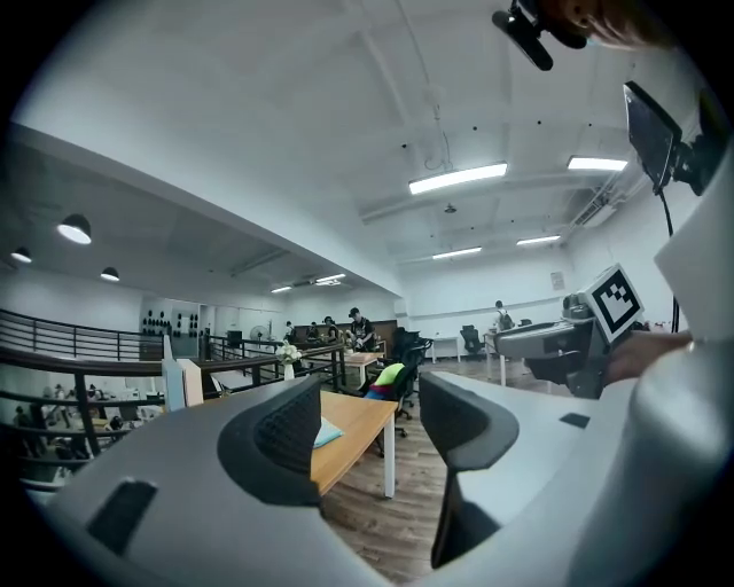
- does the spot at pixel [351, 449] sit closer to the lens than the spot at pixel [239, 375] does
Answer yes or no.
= Yes.
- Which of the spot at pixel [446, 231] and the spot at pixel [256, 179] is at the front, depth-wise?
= spot at pixel [256, 179]
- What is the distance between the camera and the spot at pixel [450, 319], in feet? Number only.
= 15.8
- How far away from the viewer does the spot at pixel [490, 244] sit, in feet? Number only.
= 14.1
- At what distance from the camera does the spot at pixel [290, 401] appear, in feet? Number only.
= 0.2
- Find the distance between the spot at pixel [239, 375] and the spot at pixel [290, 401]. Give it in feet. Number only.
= 15.7
